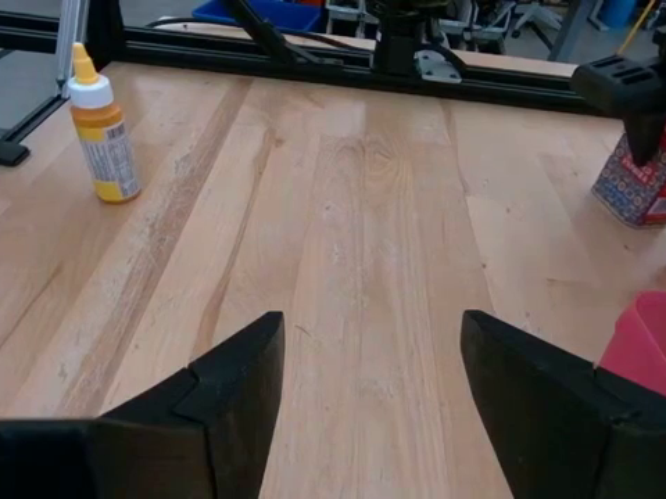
Q: What is the direct line distance between the spot at (296,356) and the spot at (522,122)?
a. 1.8in
b. 16.9in
c. 7.9in
d. 3.7in
A: b
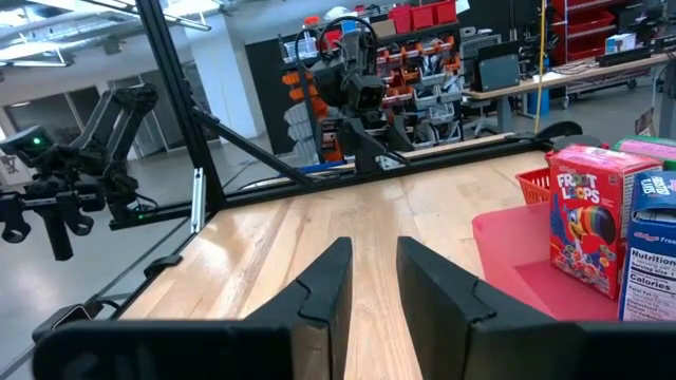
Q: What is the direct line distance between the spot at (538,188) and the spot at (368,247)?
a. 3.1in
b. 9.4in
c. 5.4in
d. 16.3in
A: b
